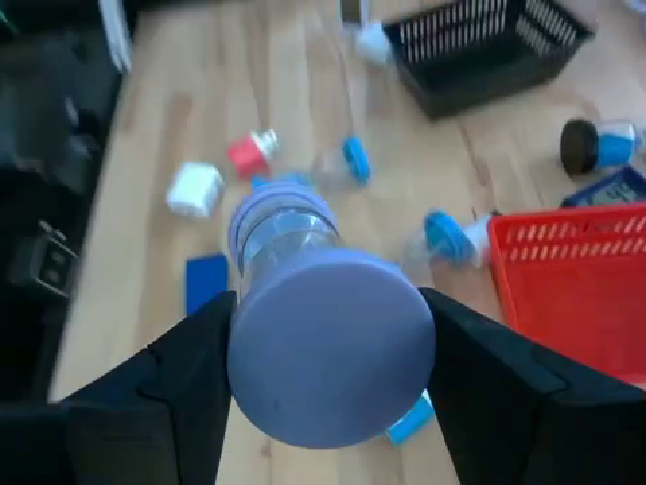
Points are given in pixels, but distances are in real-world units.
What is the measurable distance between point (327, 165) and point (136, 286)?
0.211 meters

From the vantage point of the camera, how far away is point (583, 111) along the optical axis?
0.416m

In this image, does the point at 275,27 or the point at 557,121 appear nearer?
the point at 557,121

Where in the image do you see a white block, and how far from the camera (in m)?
(191, 191), 0.399 m

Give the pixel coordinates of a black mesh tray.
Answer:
[490,49]

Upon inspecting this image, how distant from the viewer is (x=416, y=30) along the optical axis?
0.448 metres

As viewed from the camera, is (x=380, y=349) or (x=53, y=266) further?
(x=53, y=266)

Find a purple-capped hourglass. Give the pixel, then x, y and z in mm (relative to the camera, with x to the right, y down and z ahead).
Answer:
(315, 324), at (-2, 16, 87)

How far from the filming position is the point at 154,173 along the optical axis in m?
0.453

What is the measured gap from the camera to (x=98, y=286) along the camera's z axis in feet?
1.286

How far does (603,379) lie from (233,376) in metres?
0.063

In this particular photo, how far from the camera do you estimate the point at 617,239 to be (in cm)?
32.3

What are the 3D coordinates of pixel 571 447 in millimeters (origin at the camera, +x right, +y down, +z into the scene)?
(32, 26, 58)

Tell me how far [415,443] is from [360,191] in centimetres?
21.2

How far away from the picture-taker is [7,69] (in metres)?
0.597

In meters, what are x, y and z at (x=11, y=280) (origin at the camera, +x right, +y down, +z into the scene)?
(-0.262, 0.032, 0.348)

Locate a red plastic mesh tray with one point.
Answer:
(618, 282)

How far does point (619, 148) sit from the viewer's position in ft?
1.173

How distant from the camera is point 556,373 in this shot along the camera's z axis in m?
0.068

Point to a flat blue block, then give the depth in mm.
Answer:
(206,282), 361 mm

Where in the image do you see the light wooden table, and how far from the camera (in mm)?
(187, 93), 511 mm

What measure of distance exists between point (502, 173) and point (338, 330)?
1.154 feet
